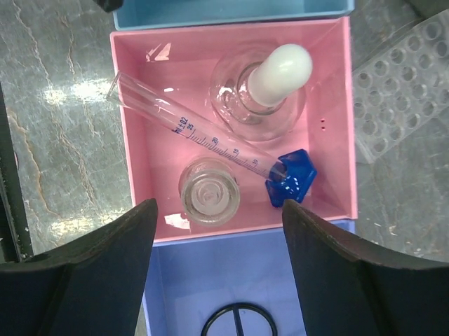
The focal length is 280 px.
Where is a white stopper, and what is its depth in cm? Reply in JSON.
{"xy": [277, 73], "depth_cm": 15.7}
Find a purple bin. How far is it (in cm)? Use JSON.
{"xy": [183, 280], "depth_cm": 27.6}
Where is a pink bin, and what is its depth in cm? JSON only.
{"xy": [140, 182], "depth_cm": 21.7}
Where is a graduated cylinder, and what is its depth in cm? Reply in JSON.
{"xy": [210, 143], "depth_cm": 20.3}
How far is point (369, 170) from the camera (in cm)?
28.6
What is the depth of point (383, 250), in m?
0.082
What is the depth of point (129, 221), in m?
0.110
